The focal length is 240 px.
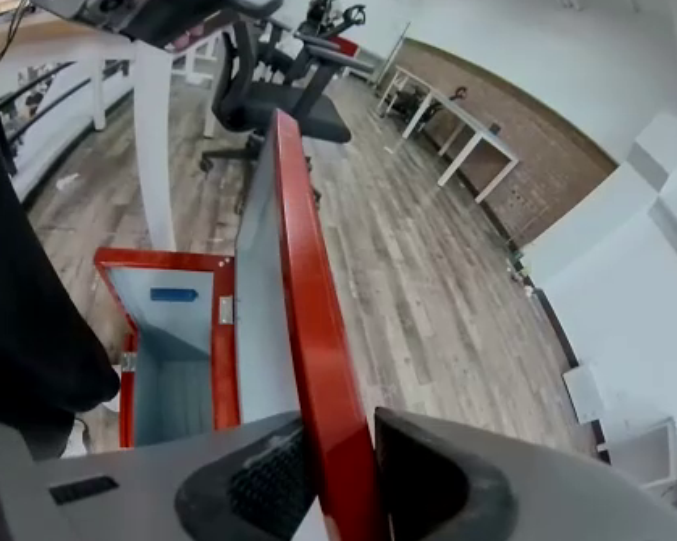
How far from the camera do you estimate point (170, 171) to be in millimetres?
1068

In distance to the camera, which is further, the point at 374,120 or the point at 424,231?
the point at 374,120

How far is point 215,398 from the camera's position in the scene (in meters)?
0.209

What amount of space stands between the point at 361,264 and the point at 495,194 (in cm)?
244.4

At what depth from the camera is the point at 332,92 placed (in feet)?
10.270

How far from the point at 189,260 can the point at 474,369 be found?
1324 mm

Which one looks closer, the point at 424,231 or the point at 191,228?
the point at 191,228

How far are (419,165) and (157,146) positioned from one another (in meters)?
2.719

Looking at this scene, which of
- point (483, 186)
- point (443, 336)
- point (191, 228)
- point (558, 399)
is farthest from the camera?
point (483, 186)

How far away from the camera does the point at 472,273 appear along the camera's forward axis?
1666mm

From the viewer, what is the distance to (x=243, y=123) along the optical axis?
2.944 feet

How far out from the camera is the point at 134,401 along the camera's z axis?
31.0cm

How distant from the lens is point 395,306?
1.135 meters

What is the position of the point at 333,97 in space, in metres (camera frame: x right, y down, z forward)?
(-0.086, -2.348, 2.973)

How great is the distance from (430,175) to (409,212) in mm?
1137

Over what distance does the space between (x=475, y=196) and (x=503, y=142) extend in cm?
75.7

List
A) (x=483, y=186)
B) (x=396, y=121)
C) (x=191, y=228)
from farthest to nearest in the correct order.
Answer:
1. (x=396, y=121)
2. (x=483, y=186)
3. (x=191, y=228)

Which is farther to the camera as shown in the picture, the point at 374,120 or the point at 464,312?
the point at 374,120

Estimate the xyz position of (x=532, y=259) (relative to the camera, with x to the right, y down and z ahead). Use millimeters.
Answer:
(1892, -141, 1998)

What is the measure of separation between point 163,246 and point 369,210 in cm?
120.5

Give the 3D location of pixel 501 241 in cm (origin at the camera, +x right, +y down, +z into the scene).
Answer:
(181.8, -35.2, 240.9)

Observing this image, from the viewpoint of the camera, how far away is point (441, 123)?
3.410m

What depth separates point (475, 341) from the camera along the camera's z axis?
1.239m
